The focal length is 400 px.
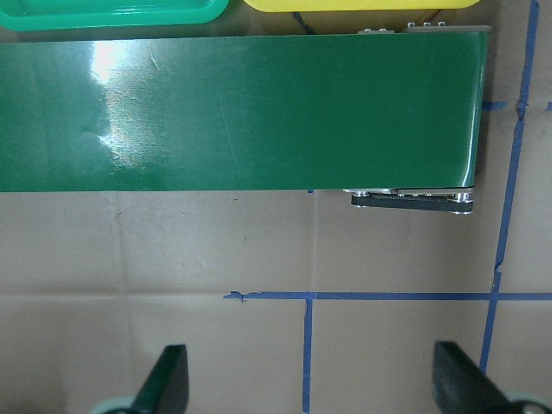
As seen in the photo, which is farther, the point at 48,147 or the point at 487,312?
the point at 487,312

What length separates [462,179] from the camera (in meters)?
0.406

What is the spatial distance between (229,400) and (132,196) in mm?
319

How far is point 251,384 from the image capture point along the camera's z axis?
566mm

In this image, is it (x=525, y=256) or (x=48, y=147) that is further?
(x=525, y=256)

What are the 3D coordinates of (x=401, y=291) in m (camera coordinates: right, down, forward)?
(0.162, 0.110, 0.520)

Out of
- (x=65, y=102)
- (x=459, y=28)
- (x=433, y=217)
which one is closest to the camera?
(x=459, y=28)

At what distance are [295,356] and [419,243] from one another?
0.225m

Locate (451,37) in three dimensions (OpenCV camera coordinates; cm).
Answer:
(16.4, -15.8, 37.1)

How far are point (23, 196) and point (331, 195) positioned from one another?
382mm

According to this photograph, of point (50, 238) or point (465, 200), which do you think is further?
point (50, 238)

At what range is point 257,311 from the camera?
21.05 inches

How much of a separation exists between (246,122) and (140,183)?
0.127 meters

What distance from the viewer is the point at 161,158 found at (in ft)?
1.350

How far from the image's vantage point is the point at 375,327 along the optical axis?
0.535 meters

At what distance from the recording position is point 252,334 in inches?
21.42

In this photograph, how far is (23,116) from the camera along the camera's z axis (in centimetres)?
40.5

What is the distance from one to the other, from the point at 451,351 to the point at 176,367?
91mm

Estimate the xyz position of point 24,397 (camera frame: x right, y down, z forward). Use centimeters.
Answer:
(-36.5, 27.8, 58.6)

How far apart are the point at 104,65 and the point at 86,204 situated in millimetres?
189

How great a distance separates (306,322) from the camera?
536 mm

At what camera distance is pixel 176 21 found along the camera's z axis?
41.8 centimetres

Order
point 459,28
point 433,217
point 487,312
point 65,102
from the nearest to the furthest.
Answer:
1. point 459,28
2. point 65,102
3. point 433,217
4. point 487,312
